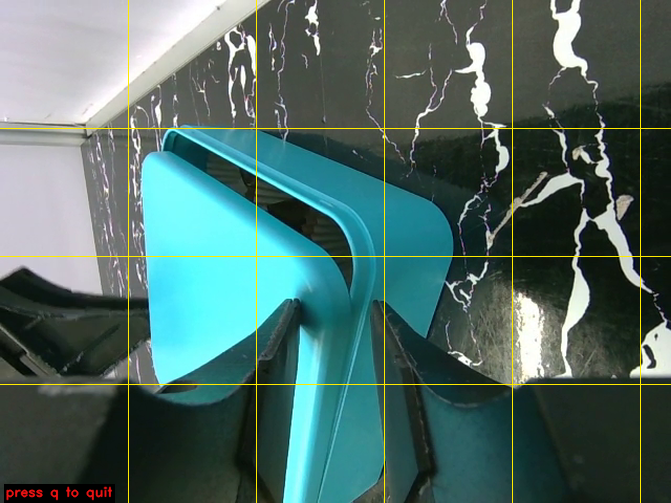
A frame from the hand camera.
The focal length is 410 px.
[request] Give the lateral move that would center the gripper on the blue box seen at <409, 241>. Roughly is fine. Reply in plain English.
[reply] Probably 3 cm right.
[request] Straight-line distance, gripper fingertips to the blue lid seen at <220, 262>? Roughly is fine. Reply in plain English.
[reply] Estimated at 8 cm.
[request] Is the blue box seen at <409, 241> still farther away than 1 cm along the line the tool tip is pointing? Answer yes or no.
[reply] Yes.
